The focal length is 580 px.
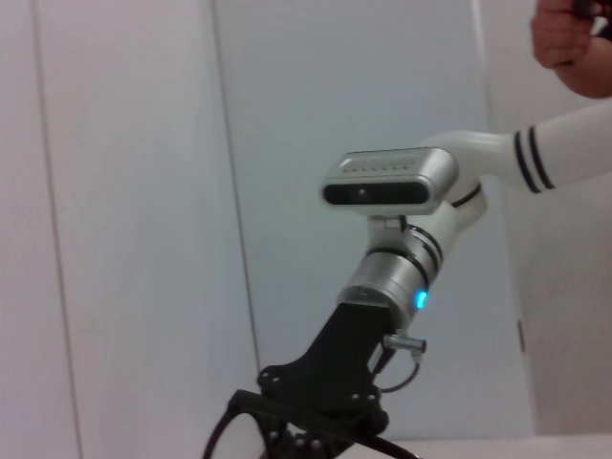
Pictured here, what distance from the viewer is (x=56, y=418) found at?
52.4 centimetres

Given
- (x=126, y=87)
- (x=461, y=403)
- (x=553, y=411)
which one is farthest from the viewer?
(x=553, y=411)

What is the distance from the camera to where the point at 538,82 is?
152.0 cm

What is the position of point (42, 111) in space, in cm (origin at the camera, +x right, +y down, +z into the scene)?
(-24.3, -11.5, 55.6)

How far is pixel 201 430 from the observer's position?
2.435 ft

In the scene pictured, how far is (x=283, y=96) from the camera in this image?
873 mm

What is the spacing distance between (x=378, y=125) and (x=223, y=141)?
0.787 ft

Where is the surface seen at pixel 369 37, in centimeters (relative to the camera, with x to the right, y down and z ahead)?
(9.8, -27.4, 82.2)

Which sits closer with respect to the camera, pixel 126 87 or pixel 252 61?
pixel 126 87

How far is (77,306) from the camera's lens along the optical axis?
22.24 inches

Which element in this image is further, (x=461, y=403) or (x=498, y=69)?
(x=498, y=69)

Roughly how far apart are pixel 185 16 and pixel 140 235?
0.352 m

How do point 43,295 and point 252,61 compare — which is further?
point 252,61

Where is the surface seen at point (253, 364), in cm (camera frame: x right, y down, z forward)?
(-7.1, 20.5, 90.2)

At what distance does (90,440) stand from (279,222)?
42.5 centimetres

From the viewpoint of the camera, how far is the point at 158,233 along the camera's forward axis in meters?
0.703

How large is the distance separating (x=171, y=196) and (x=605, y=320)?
143.2 cm

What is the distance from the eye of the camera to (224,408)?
0.801 meters

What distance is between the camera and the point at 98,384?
579mm

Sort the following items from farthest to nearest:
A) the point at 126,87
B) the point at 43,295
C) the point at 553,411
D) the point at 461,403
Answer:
1. the point at 553,411
2. the point at 461,403
3. the point at 126,87
4. the point at 43,295

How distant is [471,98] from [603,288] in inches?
44.54

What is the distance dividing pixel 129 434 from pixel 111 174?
0.277 m

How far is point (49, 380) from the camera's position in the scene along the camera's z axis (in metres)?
0.522
